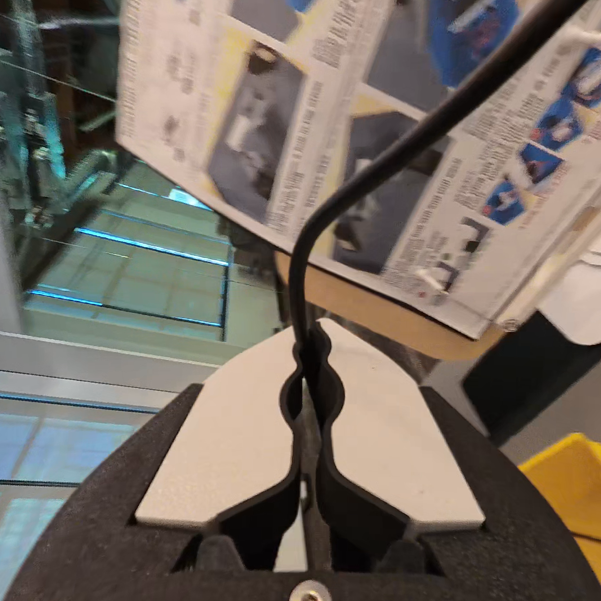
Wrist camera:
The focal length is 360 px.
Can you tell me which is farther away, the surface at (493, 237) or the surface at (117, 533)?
The surface at (493, 237).
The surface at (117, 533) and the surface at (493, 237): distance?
32.6 cm.
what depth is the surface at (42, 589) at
5.0 cm.
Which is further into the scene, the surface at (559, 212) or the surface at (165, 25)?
The surface at (165, 25).
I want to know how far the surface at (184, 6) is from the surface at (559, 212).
34.1 cm.
